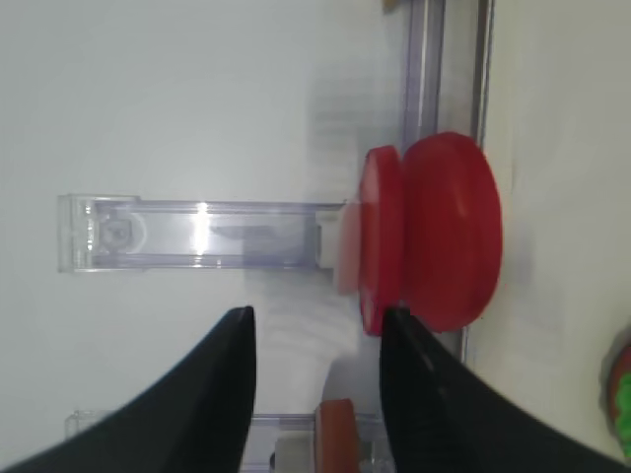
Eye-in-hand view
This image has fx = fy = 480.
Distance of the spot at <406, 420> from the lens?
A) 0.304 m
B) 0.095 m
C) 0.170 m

B

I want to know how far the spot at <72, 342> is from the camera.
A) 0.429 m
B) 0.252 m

B

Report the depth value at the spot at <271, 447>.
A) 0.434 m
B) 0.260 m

B

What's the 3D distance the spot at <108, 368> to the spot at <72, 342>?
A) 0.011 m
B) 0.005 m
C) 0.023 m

C

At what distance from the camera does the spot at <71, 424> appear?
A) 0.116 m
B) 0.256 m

B

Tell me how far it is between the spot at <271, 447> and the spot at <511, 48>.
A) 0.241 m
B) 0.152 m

A

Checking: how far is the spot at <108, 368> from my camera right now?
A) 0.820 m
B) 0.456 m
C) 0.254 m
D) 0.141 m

C

